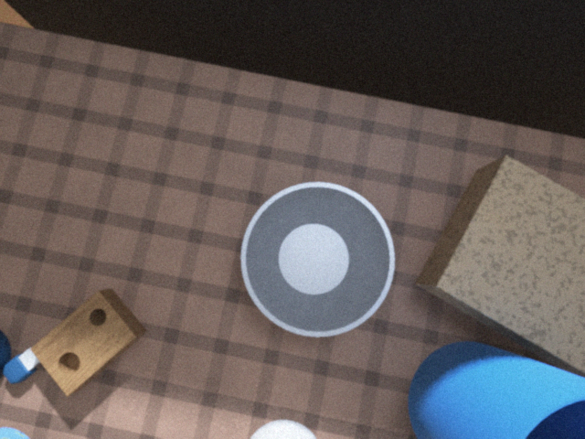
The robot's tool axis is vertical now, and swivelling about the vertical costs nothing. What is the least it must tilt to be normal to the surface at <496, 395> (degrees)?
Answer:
Around 89 degrees
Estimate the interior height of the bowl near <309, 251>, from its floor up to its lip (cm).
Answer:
Around 5cm
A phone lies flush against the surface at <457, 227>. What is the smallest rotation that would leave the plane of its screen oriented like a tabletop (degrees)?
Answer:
Around 90 degrees
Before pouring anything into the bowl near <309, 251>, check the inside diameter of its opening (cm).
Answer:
Around 12cm
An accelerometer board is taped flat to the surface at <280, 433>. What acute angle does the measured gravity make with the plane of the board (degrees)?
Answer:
Around 2 degrees
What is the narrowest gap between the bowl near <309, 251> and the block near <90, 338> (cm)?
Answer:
Around 12cm
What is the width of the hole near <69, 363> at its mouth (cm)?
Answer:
Around 2cm
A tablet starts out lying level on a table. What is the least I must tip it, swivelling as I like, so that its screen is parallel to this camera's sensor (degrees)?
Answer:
Around 7 degrees
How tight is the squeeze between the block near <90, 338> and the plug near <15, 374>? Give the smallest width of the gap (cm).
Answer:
Around 1cm
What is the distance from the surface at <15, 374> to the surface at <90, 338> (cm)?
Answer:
Around 8cm
